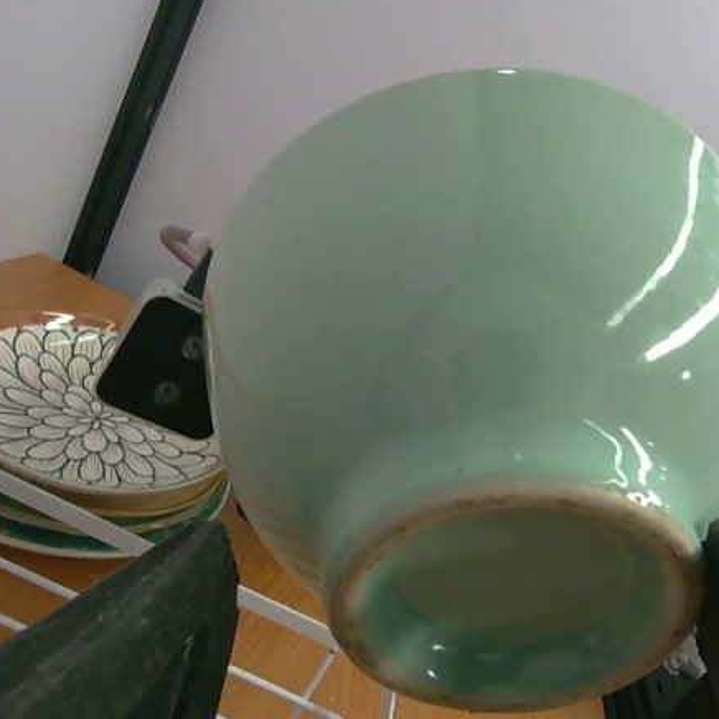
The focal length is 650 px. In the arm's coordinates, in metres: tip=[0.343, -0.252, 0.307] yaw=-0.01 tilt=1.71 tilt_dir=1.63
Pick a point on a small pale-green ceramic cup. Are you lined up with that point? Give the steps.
Small pale-green ceramic cup: pixel (488, 307)
Where the gripper would land if lowered straight down: (462, 561)
Offset right in the picture ≈ -0.014 m (measured parallel to the ground, though from here the point appears right of the landing spot)
Offset up in the picture ≈ 0.001 m
Picture right, in the arm's axes = (cos(yaw), sin(yaw)) = (cos(-0.01), sin(-0.01)) = (1.000, -0.010)
Picture up, in the arm's axes = (-sin(yaw), cos(yaw)) = (0.010, 1.000)
Move = offset right × picture right + offset up × picture up = -0.014 × (1.000, -0.010) + 0.001 × (0.010, 1.000) = (-0.014, 0.001) m
Target = tip + move = (0.343, -0.252) + (-0.014, 0.001) = (0.329, -0.251) m
Length of the move = √((-0.014)² + 0.001²) = 0.014 m
Lined up (within 0.02 m)? 0.014 < 0.02, so yes
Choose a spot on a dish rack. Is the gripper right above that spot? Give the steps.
Dish rack: pixel (314, 627)
Where the gripper would land if lowered straight down: (462, 561)
Offset right in the picture ≈ 0.013 m (measured parallel to the ground, though from here the point appears left of the landing spot)
Offset up in the picture ≈ 0.175 m (measured parallel to the ground, though from here the point appears below the landing spot)
Picture right, in the arm's axes = (cos(yaw), sin(yaw)) = (cos(-0.01), sin(-0.01)) = (1.000, -0.010)
Picture up, in the arm's axes = (-sin(yaw), cos(yaw)) = (0.010, 1.000)
Move = offset right × picture right + offset up × picture up = 0.013 × (1.000, -0.010) + 0.175 × (0.010, 1.000) = (0.015, 0.175) m
Target = tip + move = (0.343, -0.252) + (0.015, 0.175) = (0.358, -0.077) m
Length of the move = √(0.015² + 0.175²) = 0.176 m
Lined up (within 0.02 m)? 0.176 ≥ 0.02, so no
